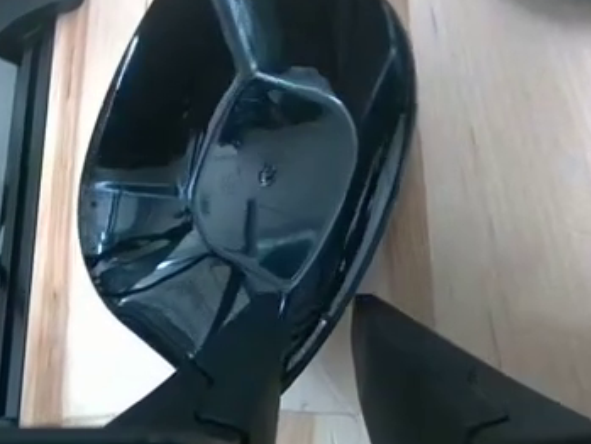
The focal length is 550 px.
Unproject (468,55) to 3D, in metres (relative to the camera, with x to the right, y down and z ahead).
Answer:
(0.037, -0.035, 0.119)

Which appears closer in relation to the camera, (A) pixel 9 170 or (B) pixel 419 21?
(B) pixel 419 21

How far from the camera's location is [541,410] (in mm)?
63

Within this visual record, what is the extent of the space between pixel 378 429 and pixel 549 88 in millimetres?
72

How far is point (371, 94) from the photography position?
0.106 meters

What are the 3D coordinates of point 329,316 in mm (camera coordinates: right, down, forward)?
(6, 17, 102)

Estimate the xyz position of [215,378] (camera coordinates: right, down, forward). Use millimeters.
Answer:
(-10, 20, 69)

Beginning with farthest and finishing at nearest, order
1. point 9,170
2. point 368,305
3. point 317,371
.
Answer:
point 9,170, point 317,371, point 368,305

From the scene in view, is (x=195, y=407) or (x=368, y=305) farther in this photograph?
(x=368, y=305)

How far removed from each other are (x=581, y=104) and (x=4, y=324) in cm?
19.1

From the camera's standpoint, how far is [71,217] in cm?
18.4

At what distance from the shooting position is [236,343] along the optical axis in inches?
3.16

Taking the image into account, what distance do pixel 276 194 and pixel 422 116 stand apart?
0.036m

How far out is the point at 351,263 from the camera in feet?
0.336

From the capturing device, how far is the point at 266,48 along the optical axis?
120mm

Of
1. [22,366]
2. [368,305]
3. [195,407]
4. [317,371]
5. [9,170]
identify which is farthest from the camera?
[9,170]

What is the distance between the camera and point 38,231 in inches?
7.55

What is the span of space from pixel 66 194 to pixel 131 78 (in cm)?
6.9

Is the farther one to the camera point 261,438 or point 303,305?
point 303,305

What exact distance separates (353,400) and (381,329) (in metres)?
0.037

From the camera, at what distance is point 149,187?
135mm

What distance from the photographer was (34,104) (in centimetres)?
21.0
